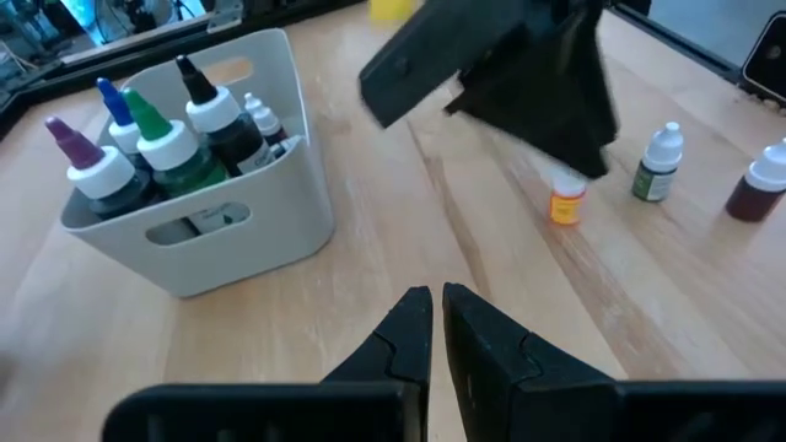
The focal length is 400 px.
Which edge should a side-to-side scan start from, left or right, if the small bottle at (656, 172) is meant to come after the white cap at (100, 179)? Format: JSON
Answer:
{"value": "left"}
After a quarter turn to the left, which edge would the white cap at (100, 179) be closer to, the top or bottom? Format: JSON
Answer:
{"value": "bottom"}
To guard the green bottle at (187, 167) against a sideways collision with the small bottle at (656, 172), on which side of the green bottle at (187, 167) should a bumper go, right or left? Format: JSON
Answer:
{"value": "right"}
